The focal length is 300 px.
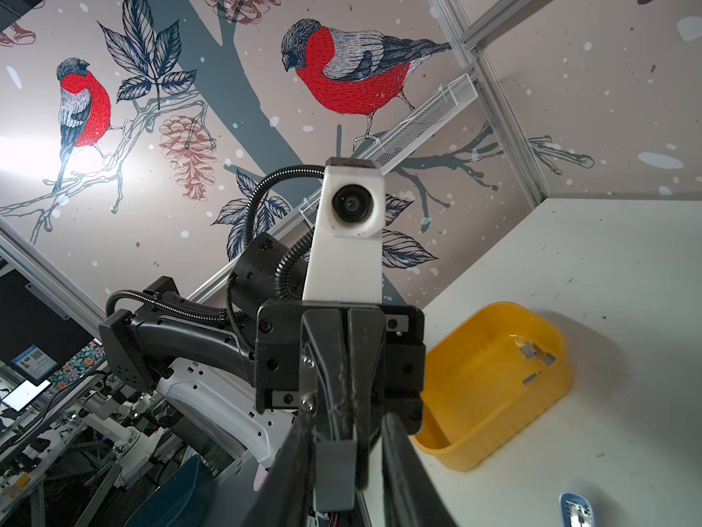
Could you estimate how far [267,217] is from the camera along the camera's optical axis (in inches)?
26.98

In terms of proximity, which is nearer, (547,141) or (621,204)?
(621,204)

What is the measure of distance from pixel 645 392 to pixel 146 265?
2.851 feet

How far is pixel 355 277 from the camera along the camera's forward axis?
16.6 centimetres

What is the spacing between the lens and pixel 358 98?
0.688 m

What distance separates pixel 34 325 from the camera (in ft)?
2.192

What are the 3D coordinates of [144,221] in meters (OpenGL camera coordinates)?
(-0.453, 0.086, -0.640)

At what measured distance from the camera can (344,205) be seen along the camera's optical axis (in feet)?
0.529

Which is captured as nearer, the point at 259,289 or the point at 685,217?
the point at 259,289

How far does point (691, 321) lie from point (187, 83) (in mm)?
904

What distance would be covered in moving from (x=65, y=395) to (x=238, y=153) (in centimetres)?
67.8

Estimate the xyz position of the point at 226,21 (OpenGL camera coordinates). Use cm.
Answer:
(-26.0, 47.1, -60.2)

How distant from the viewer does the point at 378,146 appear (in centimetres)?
64.0

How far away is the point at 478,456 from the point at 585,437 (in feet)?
0.406

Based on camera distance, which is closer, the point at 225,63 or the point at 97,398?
the point at 225,63

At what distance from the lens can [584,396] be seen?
1.267ft

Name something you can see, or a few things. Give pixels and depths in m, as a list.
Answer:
- staples (532, 351): 0.468 m

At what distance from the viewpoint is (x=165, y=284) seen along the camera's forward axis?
1.266 ft
